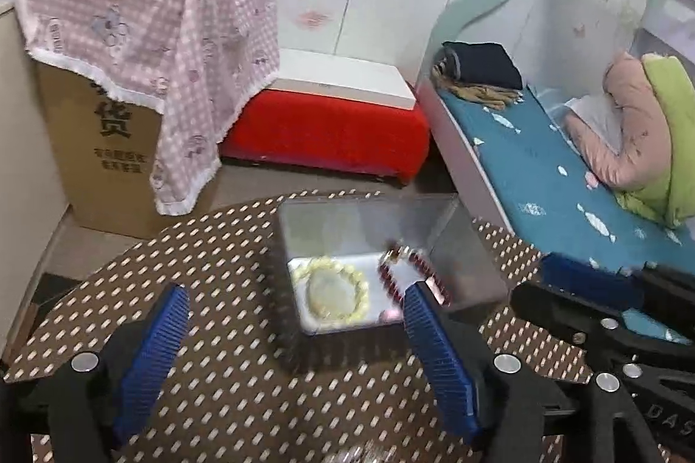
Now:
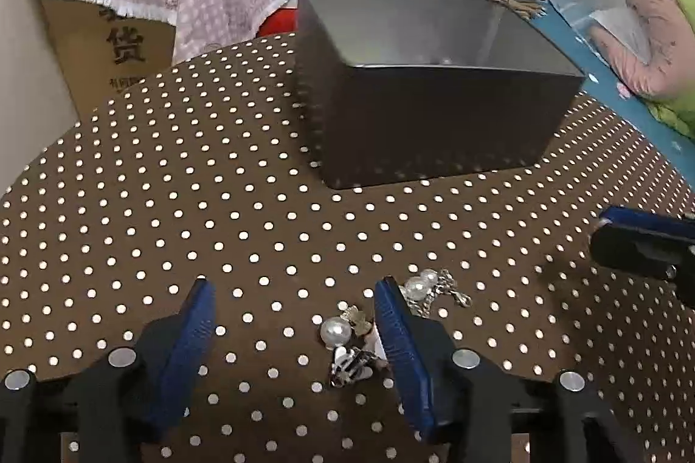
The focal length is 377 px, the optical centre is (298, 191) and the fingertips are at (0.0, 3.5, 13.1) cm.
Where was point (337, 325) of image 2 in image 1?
out of view
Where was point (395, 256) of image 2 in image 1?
[332, 429]
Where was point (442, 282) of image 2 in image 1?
[364, 453]
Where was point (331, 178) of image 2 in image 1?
[289, 369]
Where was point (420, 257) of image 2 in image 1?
[350, 430]
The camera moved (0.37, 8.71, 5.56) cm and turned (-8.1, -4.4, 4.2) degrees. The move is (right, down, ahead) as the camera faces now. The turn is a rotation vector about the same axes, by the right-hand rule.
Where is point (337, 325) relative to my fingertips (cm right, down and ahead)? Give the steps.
Same point in image 1: out of view, so can't triangulate
Depth ≈ 12.9 cm
Right of the camera ≈ 1.4 cm
Down from the camera ≈ 4.8 cm
Offset = (right, down, depth) - fingertips = (1.4, 4.8, 12.9) - (0.0, 3.5, 13.1) = (1.4, 1.3, -0.2) cm
Would closing now pinch that exact spot? maybe
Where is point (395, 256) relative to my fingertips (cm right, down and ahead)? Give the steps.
Same point in image 1: (332, 429)
Lens distortion: too large to triangulate
Depth ≈ 15.9 cm
Right of the camera = (x - centre x) × depth / focal length = (395 - 298) × 15.9 / 377 = 4.1 cm
Down from the camera = (y - centre y) × depth / focal length = (256 - 191) × 15.9 / 377 = 2.7 cm
Offset = (right, down, depth) - fingertips = (4.1, 2.7, 15.9) - (0.0, 3.5, 13.1) = (4.1, -0.8, 2.8) cm
Would closing now pinch that exact spot? no
